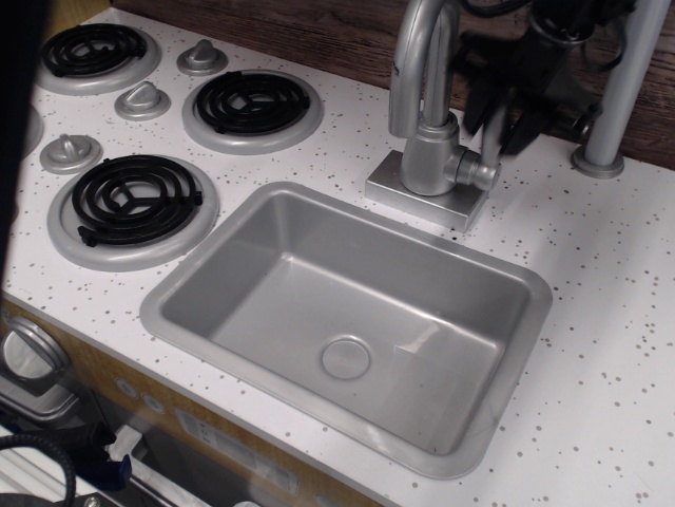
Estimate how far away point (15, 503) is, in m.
0.257
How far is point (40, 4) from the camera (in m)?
0.123
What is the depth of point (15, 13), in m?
0.120
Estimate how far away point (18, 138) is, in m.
0.134
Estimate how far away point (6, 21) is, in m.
0.120
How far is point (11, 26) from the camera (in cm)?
12.1
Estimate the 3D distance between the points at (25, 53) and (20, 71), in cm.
0.4
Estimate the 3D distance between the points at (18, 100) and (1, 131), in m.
0.007
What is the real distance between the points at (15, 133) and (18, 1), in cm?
2.7
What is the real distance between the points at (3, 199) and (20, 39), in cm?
3.5
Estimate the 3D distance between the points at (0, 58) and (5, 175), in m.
0.026
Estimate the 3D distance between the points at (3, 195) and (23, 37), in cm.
3.5
